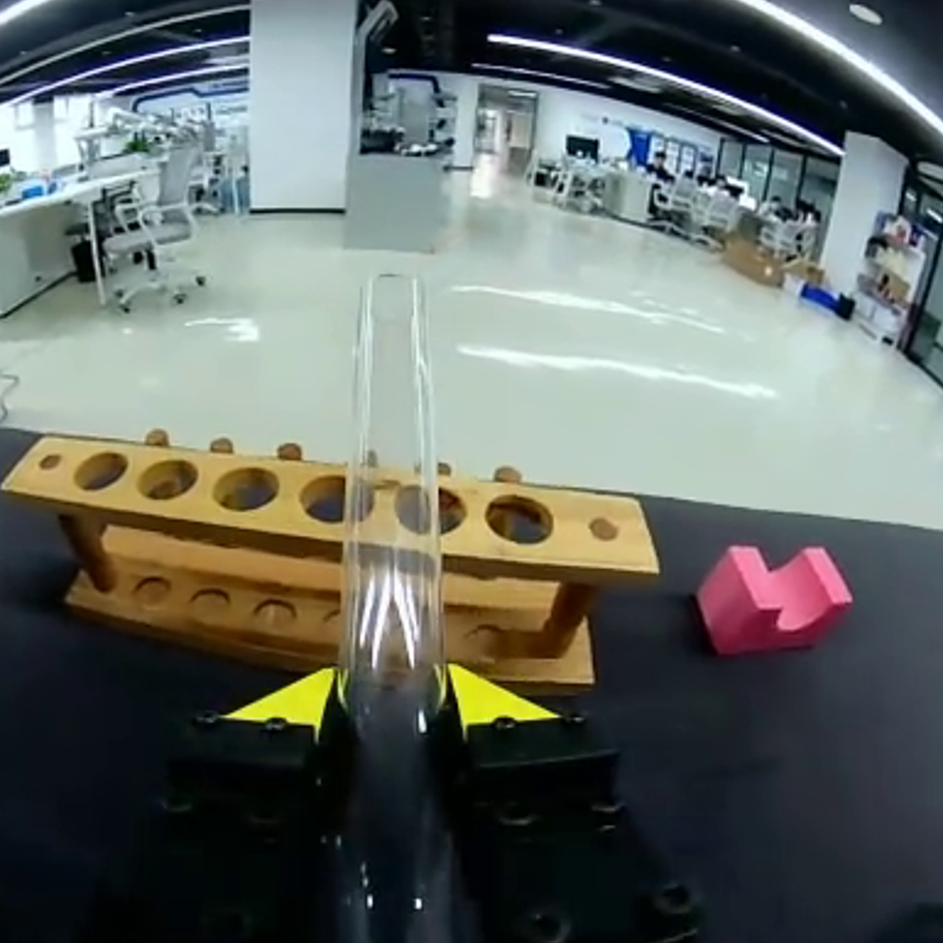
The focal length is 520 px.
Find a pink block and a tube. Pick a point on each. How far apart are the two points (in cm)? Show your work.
Pink block: at (758, 611), depth ~ 19.1 cm
Tube: at (393, 851), depth ~ 8.1 cm
Difference across the image ~ 16.3 cm
Depth difference = 19.1 - 8.1 = 11.0 cm
Total distance = sqrt(difference across the image**2 + depth difference**2) = sqrt(16.3**2 + 11.0**2) = 19.7 cm
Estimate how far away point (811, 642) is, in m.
0.213
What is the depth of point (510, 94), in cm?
492.9
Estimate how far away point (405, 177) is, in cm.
318.4
